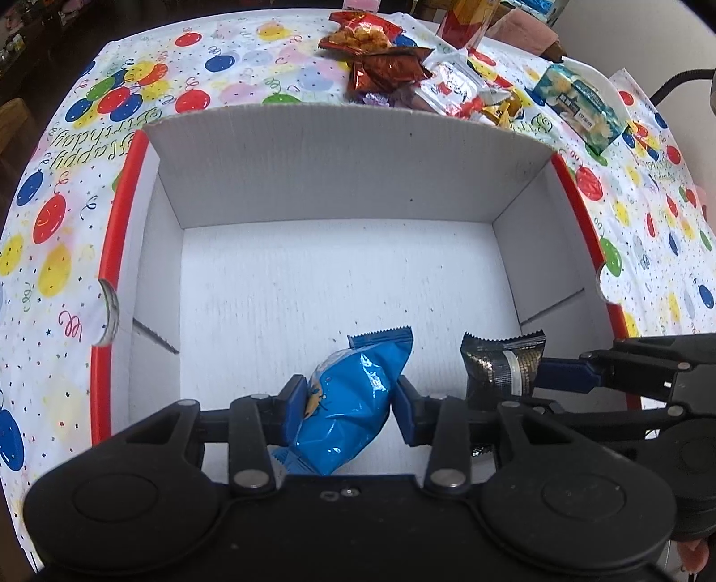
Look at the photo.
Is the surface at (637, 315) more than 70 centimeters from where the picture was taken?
No

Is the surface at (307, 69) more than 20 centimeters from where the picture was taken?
Yes

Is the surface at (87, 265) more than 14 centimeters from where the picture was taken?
Yes

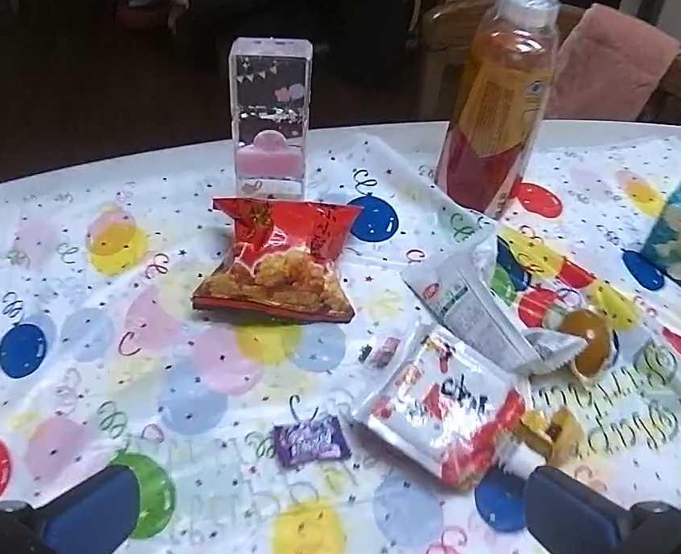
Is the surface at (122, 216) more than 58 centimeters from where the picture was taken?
No

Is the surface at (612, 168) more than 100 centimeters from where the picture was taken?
No

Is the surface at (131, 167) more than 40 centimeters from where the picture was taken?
Yes

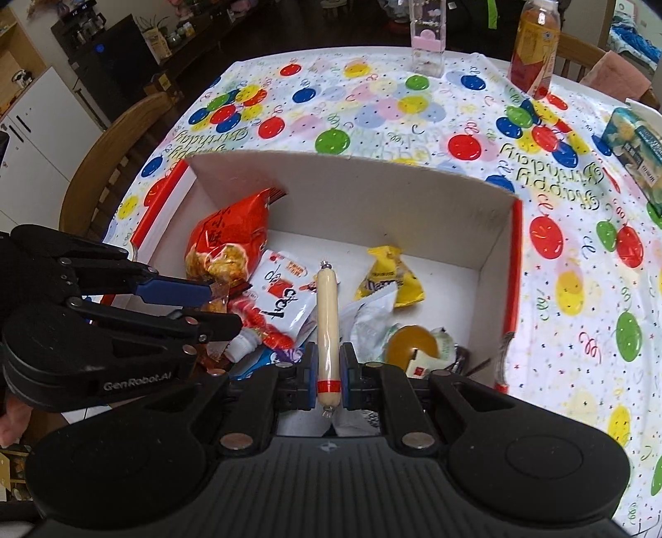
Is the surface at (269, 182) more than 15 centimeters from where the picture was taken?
Yes

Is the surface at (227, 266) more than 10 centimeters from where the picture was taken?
Yes

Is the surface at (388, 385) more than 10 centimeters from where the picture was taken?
No

